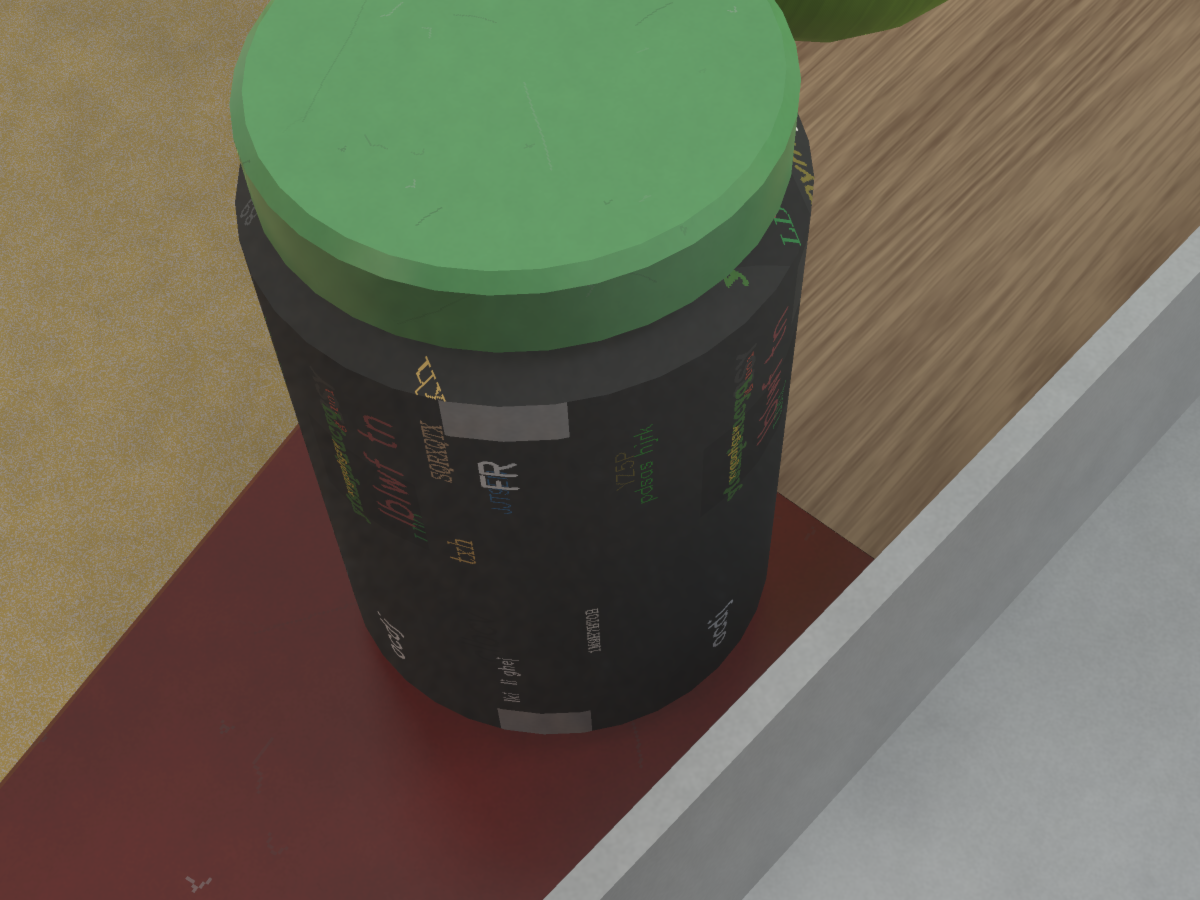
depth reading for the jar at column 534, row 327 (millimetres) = 191
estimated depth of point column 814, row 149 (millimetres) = 368
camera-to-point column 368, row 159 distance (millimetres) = 196
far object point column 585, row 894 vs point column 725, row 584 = point column 725, row 584
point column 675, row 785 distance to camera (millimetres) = 204
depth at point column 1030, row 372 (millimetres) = 331
